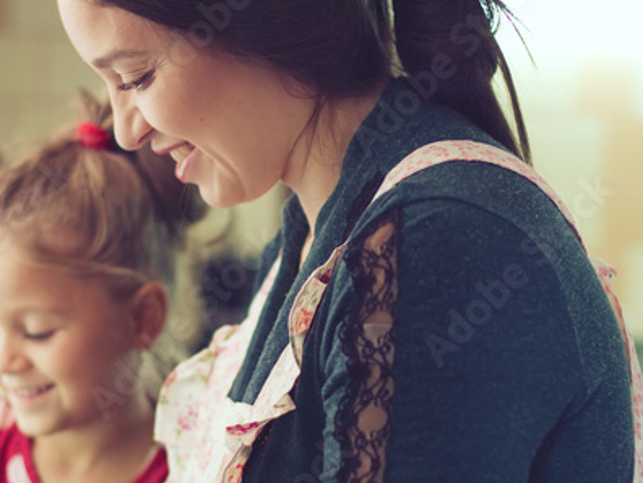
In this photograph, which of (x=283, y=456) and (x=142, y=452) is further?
(x=142, y=452)

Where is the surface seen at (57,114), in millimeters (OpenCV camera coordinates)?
(-456, -218, 2629)

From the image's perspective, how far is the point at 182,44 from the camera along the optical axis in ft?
3.14

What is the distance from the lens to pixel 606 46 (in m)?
2.66

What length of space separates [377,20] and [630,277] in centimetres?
179

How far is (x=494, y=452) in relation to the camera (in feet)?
2.65

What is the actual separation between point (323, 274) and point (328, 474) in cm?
14

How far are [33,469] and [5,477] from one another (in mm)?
27

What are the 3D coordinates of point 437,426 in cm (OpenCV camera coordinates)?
(6, 10, 80)

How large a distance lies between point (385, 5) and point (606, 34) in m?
1.71

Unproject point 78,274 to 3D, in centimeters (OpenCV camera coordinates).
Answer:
(-21, 3, 133)

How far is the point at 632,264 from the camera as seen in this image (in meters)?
2.71

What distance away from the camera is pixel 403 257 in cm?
83

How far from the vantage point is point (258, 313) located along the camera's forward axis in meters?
1.12

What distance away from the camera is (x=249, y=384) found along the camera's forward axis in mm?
1006

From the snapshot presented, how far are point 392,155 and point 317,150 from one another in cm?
9

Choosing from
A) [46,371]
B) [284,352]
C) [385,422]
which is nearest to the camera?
[385,422]

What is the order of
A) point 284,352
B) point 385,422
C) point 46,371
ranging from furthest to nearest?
1. point 46,371
2. point 284,352
3. point 385,422

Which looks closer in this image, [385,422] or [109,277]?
[385,422]

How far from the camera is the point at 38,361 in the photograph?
1.32 meters

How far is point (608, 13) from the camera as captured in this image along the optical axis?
8.68ft

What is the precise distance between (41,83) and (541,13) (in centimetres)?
87

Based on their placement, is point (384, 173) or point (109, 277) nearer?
point (384, 173)
